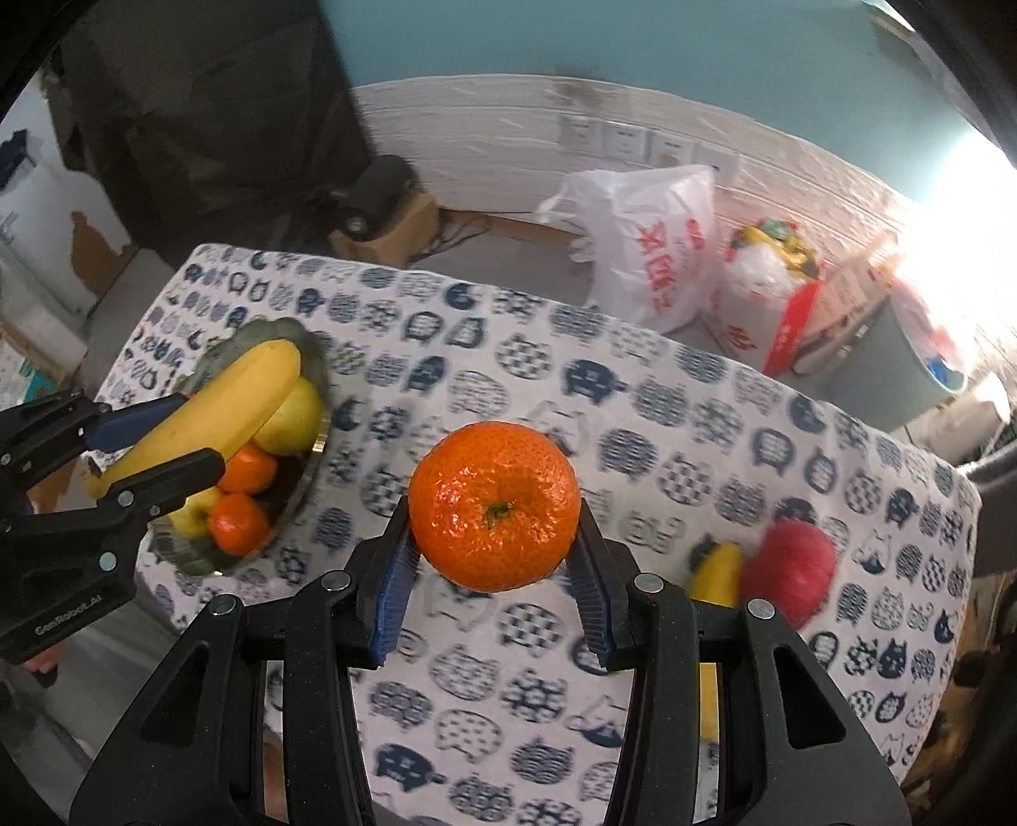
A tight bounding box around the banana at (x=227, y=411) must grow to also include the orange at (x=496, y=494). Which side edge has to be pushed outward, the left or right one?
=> Right
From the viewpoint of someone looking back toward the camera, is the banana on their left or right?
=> Right
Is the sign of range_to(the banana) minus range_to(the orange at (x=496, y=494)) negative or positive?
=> Positive
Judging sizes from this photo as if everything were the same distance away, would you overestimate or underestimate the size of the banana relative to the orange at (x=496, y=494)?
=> Underestimate
